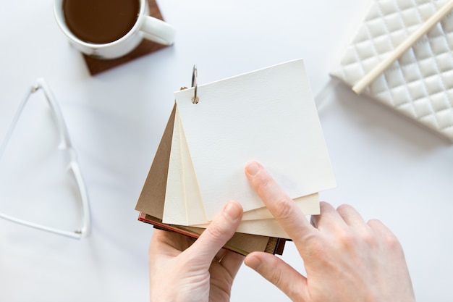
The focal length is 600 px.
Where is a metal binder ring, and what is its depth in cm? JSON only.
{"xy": [195, 85], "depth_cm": 44.5}
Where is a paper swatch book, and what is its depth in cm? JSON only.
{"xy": [242, 140], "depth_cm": 45.5}
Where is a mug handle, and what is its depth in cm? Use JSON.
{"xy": [158, 30], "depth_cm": 48.3}
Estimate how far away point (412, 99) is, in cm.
54.9
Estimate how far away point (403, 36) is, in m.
0.543
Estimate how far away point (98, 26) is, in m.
0.486
